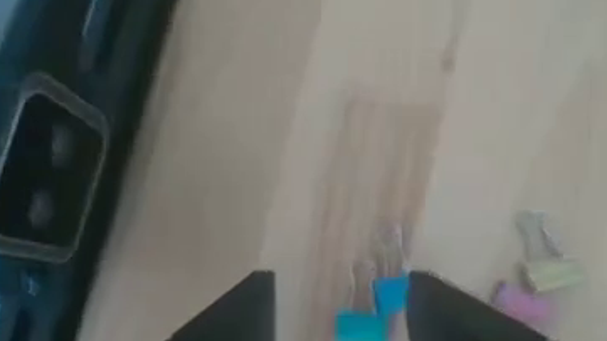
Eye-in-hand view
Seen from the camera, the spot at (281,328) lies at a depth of 15.9 cm.
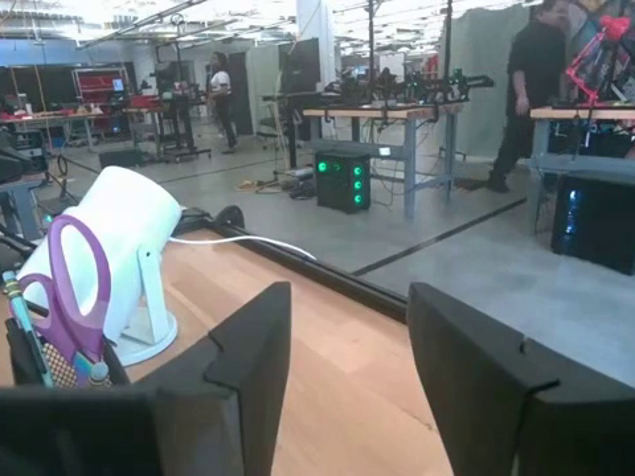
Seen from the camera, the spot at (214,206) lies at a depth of 337.6 cm.
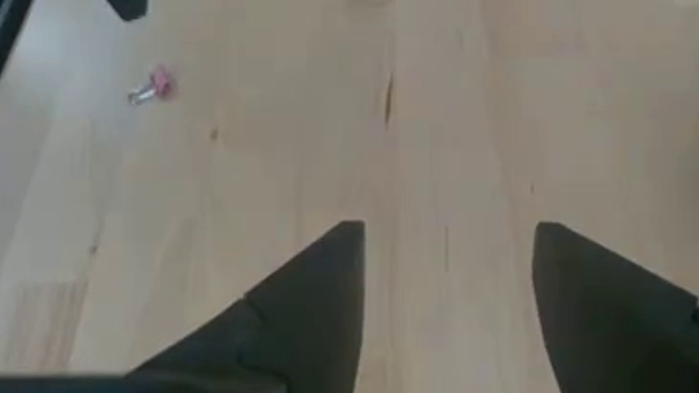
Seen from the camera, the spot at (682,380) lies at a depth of 6.0 cm.
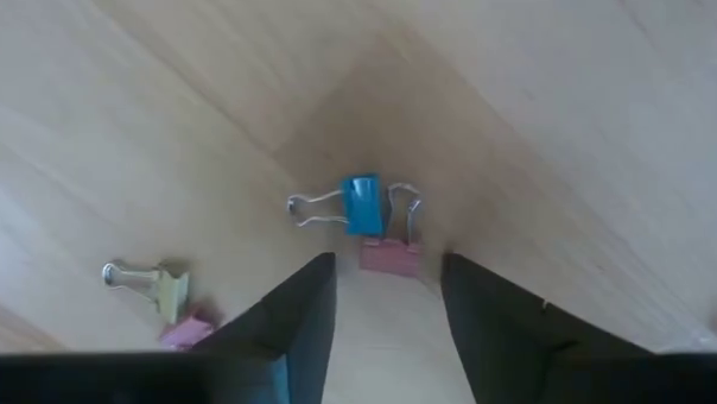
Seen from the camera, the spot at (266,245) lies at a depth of 10.2 cm.
